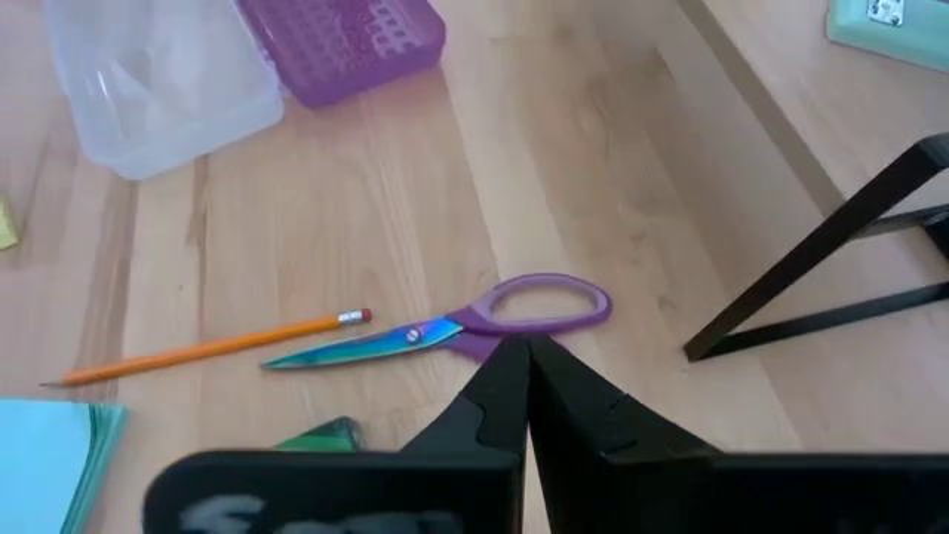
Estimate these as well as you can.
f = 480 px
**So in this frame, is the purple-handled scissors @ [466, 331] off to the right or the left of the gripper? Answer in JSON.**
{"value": "left"}

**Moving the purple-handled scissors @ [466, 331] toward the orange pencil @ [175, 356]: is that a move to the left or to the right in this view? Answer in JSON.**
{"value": "left"}

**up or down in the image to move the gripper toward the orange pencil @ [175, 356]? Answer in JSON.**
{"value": "down"}

